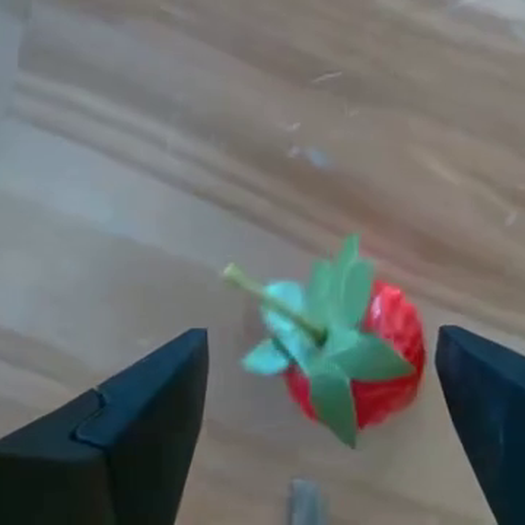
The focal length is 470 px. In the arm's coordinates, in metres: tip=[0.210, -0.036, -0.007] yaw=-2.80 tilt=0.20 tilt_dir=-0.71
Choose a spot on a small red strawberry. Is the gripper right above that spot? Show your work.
Small red strawberry: pixel (343, 349)
Where the gripper would land: (332, 342)
Offset right in the picture: about 0.003 m
Offset up in the picture: about 0.001 m
Picture right, in the arm's axes = (cos(yaw), sin(yaw)) = (cos(-2.80), sin(-2.80)) = (-0.942, -0.335)
Picture up, in the arm's axes = (-sin(yaw), cos(yaw)) = (0.335, -0.942)
Move = offset right * picture right + offset up * picture up = 0.003 * (-0.942, -0.335) + 0.001 * (0.335, -0.942) = (-0.002, -0.002) m
Goal = tip + move = (0.210, -0.036) + (-0.002, -0.002) = (0.208, -0.038) m
Length of the move = sqrt((-0.002)^2 + (-0.002)^2) = 0.003 m
Lined up (within 0.02 m)? 0.003 < 0.02, so yes
